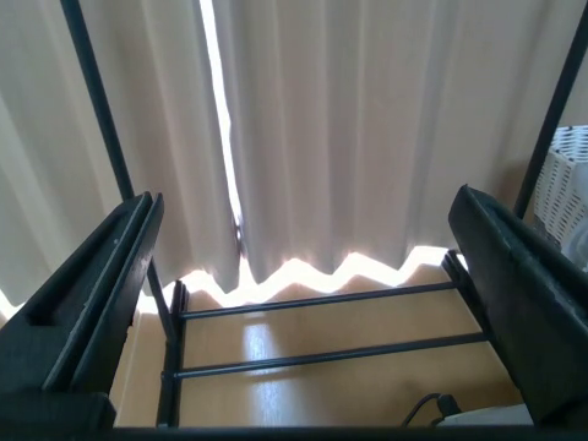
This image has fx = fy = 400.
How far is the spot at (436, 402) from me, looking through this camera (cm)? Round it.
83
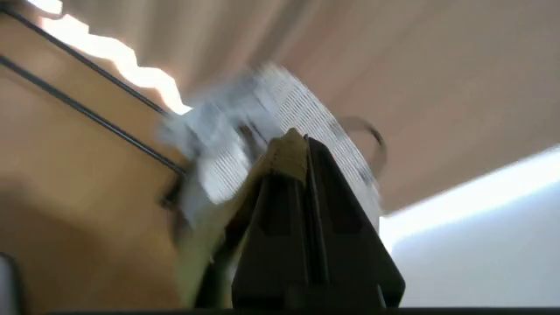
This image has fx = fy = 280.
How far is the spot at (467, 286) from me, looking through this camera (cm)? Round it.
73
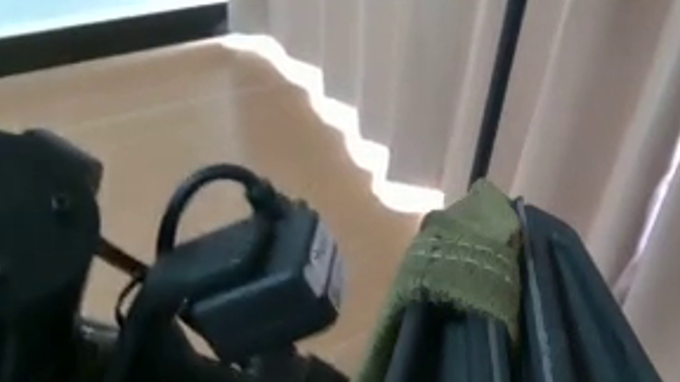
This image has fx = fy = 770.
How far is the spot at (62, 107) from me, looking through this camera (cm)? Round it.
179
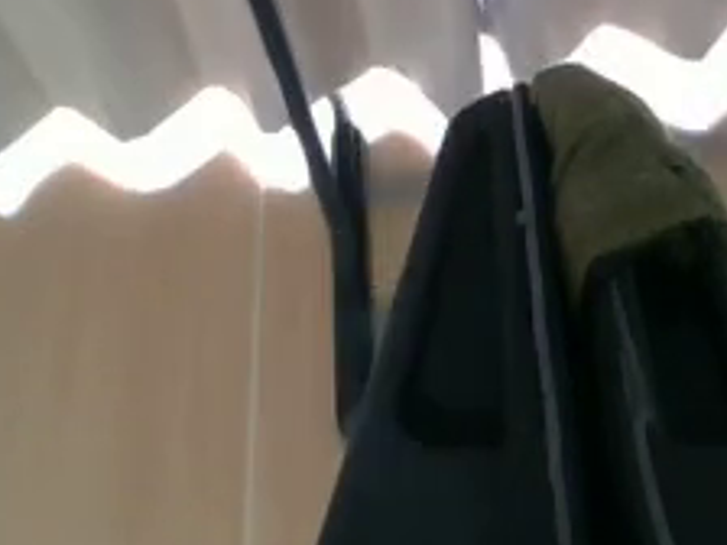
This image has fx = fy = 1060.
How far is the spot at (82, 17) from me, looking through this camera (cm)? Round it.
107
